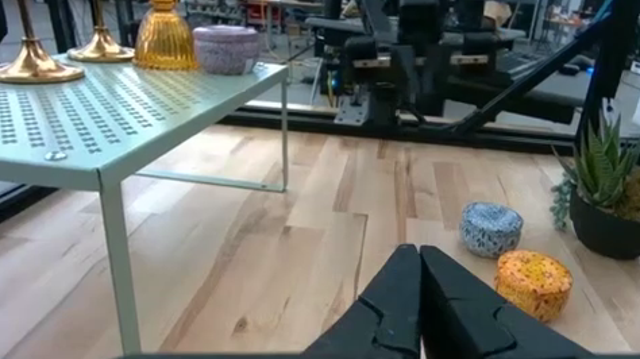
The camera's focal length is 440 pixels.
Q: Which way should the gripper move sideways to back away from the orange patterned puck, left or right, from the camera's view?
A: left
Q: Relative to the gripper in the camera image, which side does the orange patterned puck leave unoccupied, right or left?
A: left
Q: Does moving the gold candle stick holder at x=34, y=69 to the image centre require decreasing its x-coordinate?
A: no
